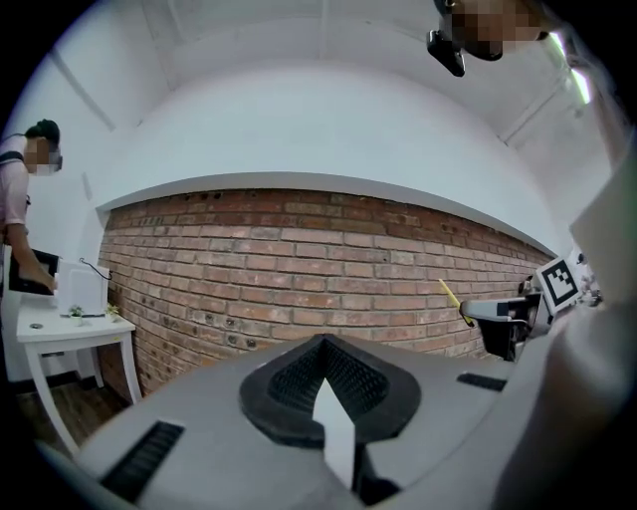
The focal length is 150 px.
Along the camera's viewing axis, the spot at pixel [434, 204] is 53 cm out.
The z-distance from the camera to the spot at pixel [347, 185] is 50 cm.
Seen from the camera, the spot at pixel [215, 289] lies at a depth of 49 cm.
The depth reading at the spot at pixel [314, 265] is 53 cm.
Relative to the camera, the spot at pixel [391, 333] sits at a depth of 49 cm.
